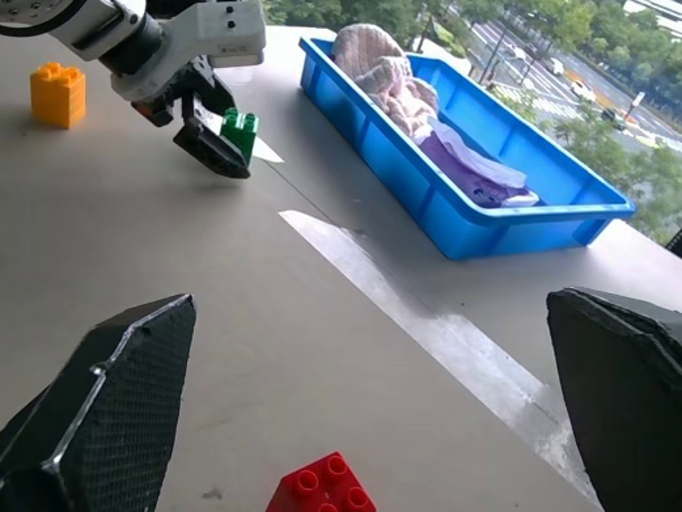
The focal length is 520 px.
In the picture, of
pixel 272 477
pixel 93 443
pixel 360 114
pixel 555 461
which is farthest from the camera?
pixel 360 114

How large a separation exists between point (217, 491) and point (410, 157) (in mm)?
313

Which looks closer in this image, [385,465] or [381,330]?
[385,465]

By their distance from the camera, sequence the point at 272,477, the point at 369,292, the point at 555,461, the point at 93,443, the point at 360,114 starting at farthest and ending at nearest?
the point at 360,114 → the point at 369,292 → the point at 555,461 → the point at 272,477 → the point at 93,443

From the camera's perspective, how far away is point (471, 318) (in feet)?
1.280

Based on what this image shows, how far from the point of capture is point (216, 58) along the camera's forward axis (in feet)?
1.265

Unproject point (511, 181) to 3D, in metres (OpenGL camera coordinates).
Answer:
(0.158, 0.069, -0.482)

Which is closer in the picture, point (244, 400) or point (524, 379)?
point (244, 400)

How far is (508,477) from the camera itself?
285 millimetres

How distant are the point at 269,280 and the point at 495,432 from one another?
0.558 ft

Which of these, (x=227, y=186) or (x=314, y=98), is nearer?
(x=227, y=186)

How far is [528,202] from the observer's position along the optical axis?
1.590 feet

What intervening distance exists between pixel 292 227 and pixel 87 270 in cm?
15.6

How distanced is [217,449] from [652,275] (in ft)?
1.563

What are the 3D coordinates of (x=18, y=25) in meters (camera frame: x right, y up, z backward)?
(-0.192, 0.138, -0.301)

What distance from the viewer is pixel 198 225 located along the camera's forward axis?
37.3cm

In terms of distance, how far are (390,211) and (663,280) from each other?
0.295 m

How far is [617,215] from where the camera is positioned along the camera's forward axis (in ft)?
1.686

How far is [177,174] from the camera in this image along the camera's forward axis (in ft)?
1.352

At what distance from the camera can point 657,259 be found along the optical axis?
0.555 metres

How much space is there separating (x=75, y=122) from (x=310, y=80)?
275 mm

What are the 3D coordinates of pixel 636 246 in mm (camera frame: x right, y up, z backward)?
(321, 10, -565)

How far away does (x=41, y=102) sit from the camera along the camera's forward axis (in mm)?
405
